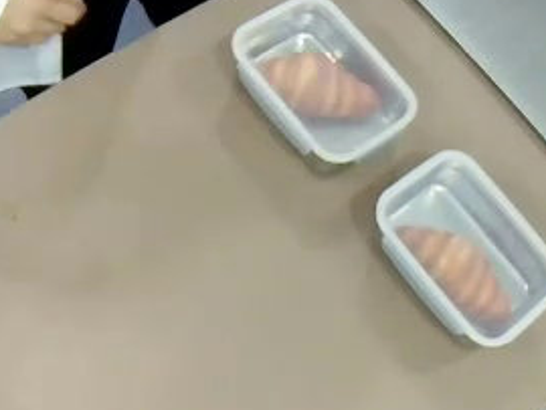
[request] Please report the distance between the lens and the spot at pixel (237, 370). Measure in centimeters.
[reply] 68.9 cm
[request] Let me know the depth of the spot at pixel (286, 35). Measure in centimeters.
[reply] 82.0 cm
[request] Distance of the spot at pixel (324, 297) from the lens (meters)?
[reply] 0.726 m
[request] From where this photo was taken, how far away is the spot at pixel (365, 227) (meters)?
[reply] 0.762 m
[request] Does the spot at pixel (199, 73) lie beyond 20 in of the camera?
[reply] yes
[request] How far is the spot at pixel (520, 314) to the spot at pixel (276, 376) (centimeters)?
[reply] 25.6 cm
